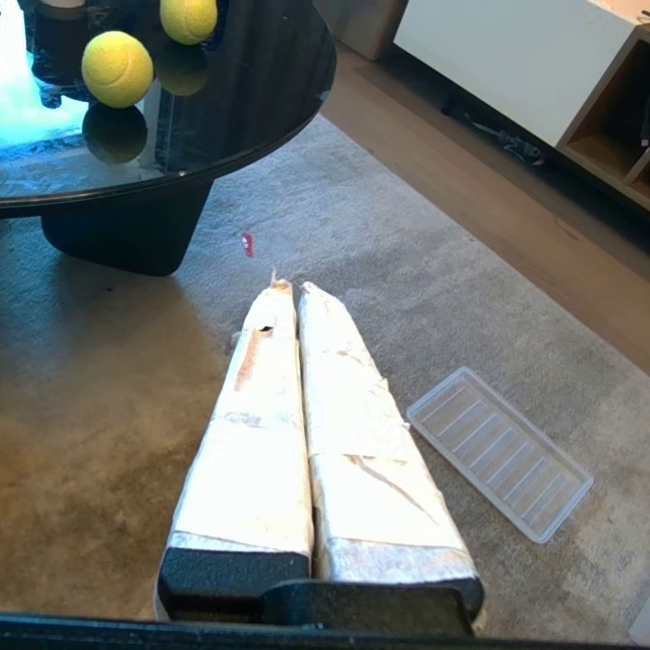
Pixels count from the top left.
Query: how wide the fuzzy yellow-green tennis ball at x=116, y=57 is (millimetres)? Digits only.
Result: 64
